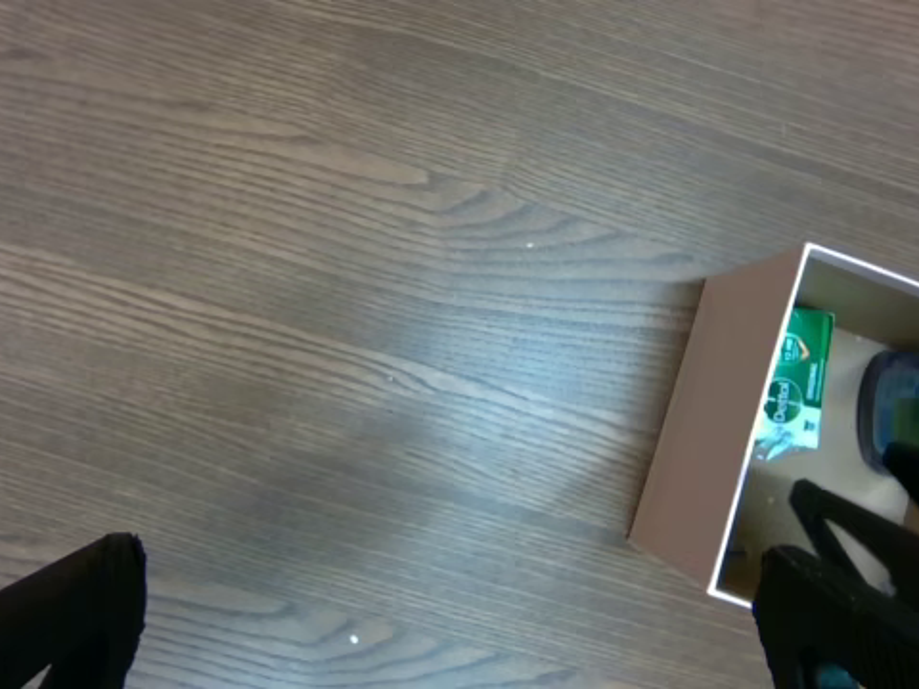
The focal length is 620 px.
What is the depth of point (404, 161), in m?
0.406
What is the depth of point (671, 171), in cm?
42.5
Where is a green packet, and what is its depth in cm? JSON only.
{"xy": [787, 420], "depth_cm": 38.7}
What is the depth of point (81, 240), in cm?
38.0
